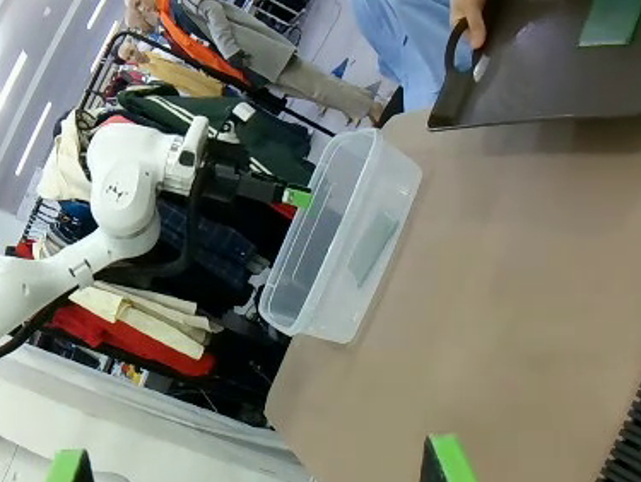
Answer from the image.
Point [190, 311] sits 2.01 meters from the camera.
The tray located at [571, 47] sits 0.64 meters from the camera.
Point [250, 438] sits 2.24 meters from the camera.
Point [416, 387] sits 0.72 meters from the camera.
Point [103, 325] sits 1.95 meters from the camera.
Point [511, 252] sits 0.66 meters from the camera.
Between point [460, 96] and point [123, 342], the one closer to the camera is point [460, 96].
